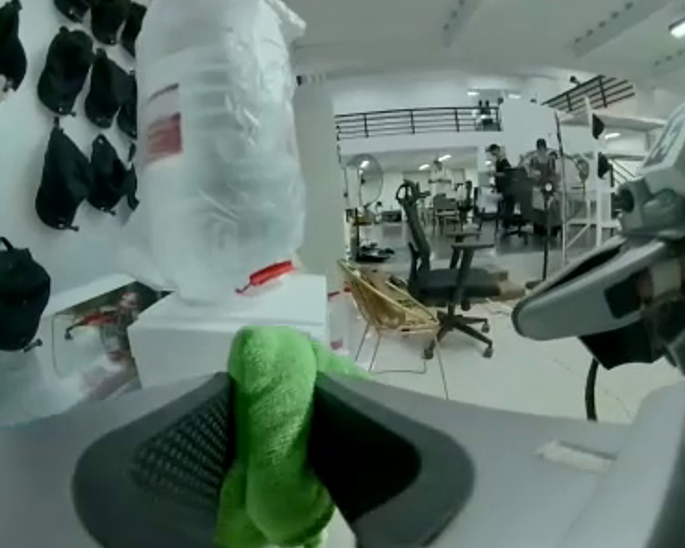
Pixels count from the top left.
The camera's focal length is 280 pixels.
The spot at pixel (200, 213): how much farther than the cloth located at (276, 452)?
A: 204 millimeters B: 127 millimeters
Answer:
A
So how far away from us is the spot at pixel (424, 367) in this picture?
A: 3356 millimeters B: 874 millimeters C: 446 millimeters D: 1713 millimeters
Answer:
D
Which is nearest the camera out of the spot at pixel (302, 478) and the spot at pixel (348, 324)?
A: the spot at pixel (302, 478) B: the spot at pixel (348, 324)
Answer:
A
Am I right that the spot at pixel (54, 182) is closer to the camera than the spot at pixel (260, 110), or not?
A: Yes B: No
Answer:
B
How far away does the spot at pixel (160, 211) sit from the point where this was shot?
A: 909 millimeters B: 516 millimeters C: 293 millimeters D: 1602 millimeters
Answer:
C
